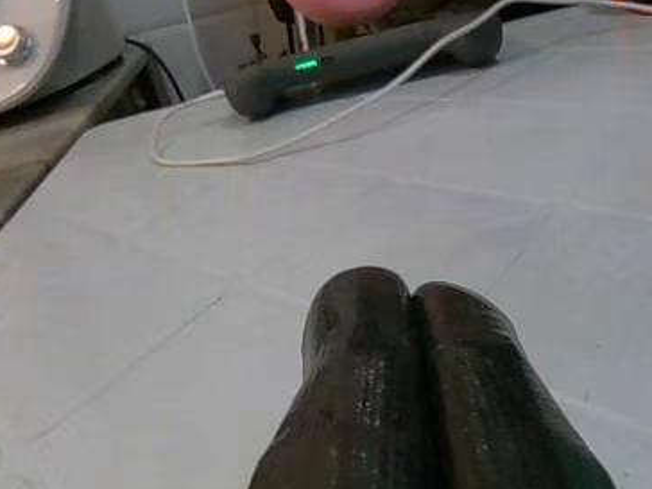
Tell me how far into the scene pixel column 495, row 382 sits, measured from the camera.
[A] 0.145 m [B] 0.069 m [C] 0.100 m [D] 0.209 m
B
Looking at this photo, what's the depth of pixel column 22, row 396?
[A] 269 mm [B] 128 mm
A
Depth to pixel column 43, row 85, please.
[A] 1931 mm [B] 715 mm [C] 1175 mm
B
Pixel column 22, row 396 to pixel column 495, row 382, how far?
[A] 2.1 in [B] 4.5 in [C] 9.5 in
C
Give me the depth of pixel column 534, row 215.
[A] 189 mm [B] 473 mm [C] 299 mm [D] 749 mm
C
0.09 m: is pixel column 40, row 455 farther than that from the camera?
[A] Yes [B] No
A
